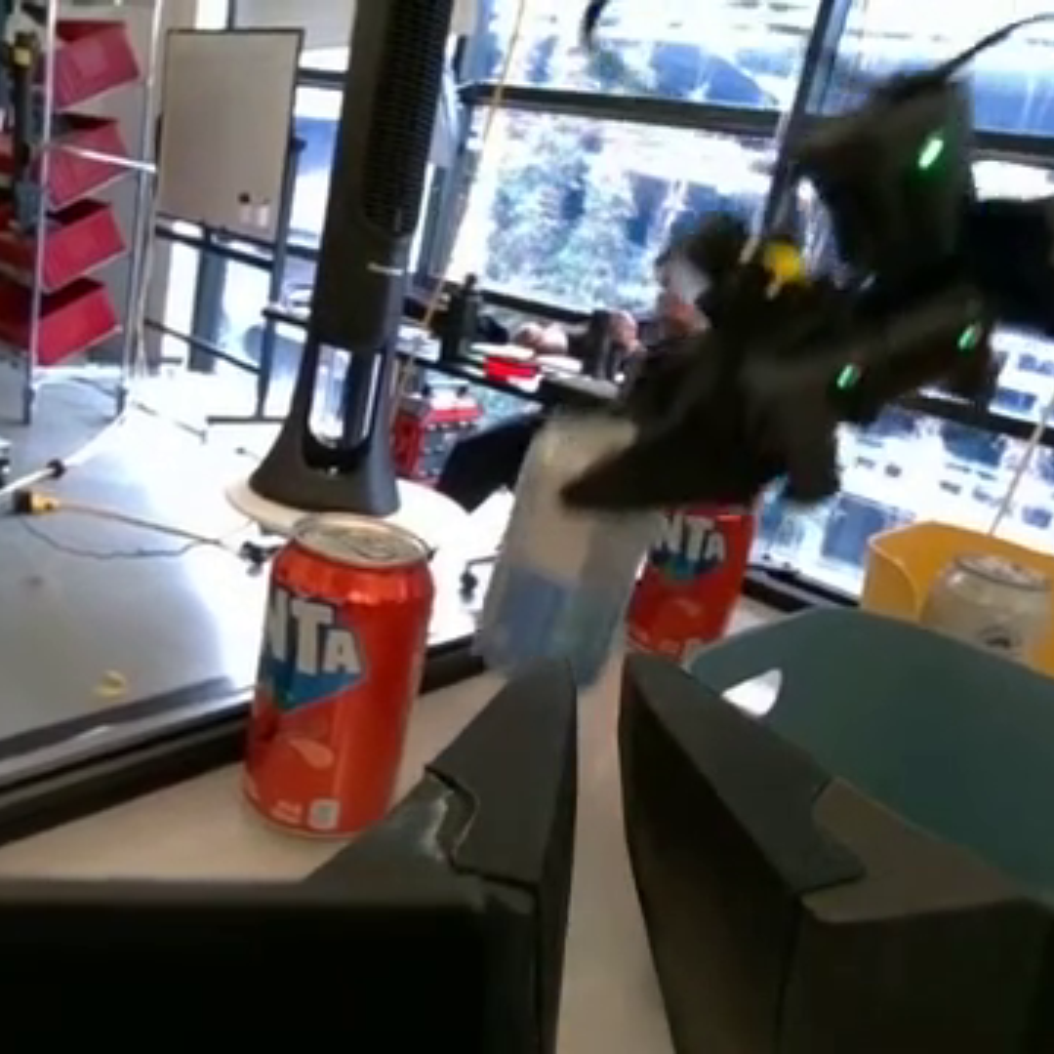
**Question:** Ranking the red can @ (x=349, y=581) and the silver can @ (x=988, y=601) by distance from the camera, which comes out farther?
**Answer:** silver can

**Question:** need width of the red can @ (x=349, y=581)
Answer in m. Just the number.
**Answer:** 0.062

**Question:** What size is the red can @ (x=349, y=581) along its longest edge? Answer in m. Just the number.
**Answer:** 0.129

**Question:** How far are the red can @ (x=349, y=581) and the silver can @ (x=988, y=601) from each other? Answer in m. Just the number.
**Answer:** 0.369

